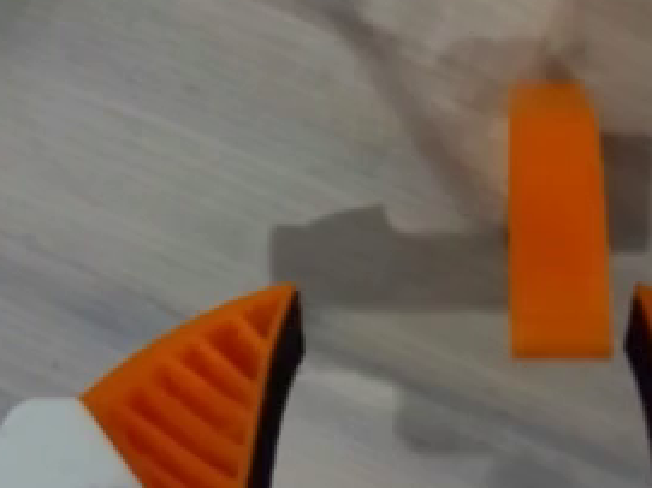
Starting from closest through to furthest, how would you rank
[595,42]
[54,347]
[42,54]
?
1. [595,42]
2. [42,54]
3. [54,347]

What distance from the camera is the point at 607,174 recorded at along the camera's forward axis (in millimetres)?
242

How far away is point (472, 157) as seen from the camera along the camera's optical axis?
24.8cm

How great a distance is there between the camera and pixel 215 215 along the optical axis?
0.267m

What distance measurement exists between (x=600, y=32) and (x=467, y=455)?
137 mm

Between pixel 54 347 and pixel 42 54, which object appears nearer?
pixel 42 54

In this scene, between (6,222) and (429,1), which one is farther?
(6,222)

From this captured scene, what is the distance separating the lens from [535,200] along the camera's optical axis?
177 mm

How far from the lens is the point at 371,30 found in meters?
0.242

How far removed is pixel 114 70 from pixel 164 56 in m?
0.015

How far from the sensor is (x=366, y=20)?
0.242 metres

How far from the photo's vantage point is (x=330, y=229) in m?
0.262

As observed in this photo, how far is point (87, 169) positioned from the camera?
10.59 inches

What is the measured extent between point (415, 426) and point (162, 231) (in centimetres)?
9.9

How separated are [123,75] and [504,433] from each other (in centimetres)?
15.6

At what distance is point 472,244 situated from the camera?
0.256m

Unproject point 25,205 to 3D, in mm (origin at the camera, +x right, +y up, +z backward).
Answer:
(-88, 11, -276)

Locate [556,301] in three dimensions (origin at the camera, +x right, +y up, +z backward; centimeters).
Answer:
(4.5, -1.1, -16.8)

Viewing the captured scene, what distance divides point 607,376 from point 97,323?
159mm

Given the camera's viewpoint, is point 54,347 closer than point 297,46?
No

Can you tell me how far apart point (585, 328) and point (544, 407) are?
10.2 cm

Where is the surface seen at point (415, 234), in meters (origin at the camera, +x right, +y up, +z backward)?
(0.026, 0.003, -0.258)

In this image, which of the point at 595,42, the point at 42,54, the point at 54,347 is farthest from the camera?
the point at 54,347
